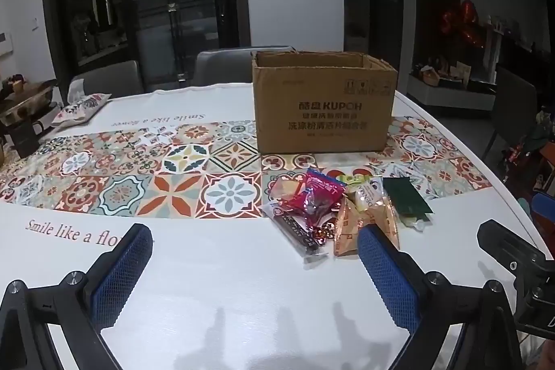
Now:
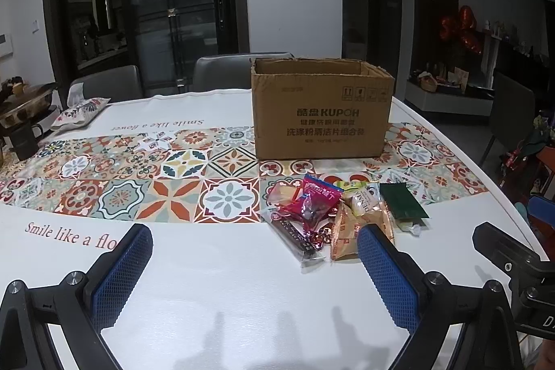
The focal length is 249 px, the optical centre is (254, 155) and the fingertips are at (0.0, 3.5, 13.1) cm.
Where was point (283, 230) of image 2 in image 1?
[286, 225]
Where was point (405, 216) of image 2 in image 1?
[408, 211]
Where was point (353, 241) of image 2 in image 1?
[355, 238]
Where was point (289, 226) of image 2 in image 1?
[292, 221]
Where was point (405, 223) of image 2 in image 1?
[409, 218]
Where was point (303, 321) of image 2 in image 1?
[305, 317]
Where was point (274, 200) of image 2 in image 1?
[276, 195]
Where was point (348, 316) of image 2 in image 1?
[349, 312]
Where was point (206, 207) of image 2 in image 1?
[207, 202]
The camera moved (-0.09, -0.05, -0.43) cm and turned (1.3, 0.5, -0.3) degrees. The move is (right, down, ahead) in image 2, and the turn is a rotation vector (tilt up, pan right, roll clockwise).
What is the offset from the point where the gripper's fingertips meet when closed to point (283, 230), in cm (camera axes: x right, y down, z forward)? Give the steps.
In image 1: (286, 225)
Lens distortion: small
With the camera's turn undone = (286, 225) rotated by (-1.3, -0.5, 0.3) degrees = (284, 231)
Parallax in x = 284 − 283 = 1 px, too small to triangulate
Depth ≈ 28.2 cm
Right of the camera ≈ 3.4 cm
Down from the camera ≈ 8.8 cm
From the fingertips = (right, down, depth) − fingertips = (3.4, 8.8, 28.2) − (0.0, 3.5, 13.1) = (3.4, 5.3, 15.1) cm
Between the fingers? no
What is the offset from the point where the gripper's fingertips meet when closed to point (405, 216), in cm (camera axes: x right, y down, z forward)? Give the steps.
In image 1: (408, 211)
Lens distortion: too large to triangulate
Depth ≈ 27.1 cm
Right of the camera ≈ 19.3 cm
Down from the camera ≈ 7.9 cm
From the fingertips = (right, down, depth) − fingertips = (19.3, 7.9, 27.1) − (0.0, 3.5, 13.1) = (19.3, 4.4, 14.0) cm
Between the fingers? no
